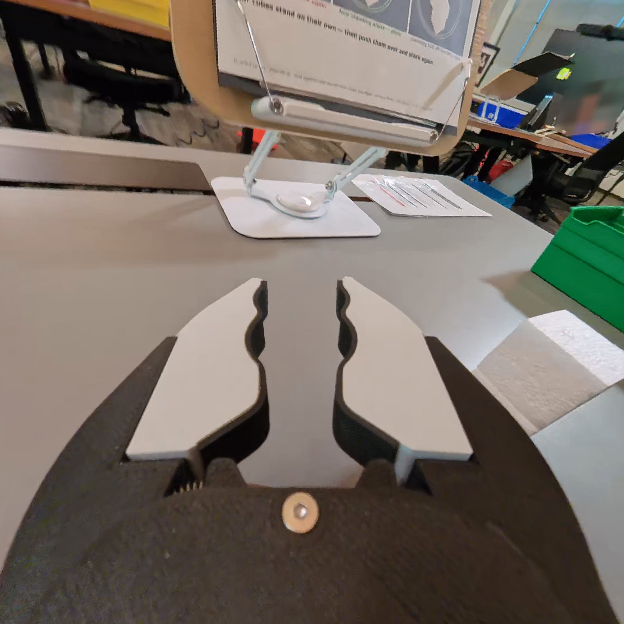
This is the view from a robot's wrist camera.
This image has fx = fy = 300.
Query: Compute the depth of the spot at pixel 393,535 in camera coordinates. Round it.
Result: Approximately 5 centimeters.
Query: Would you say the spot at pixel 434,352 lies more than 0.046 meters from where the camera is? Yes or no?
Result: Yes
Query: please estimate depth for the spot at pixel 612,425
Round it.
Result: It's about 28 centimeters away.
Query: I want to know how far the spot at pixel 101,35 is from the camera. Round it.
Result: 123 centimeters, roughly.
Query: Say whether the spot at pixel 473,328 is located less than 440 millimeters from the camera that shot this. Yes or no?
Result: Yes
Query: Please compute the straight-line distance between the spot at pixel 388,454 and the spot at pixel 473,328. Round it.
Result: Just about 32 centimeters.
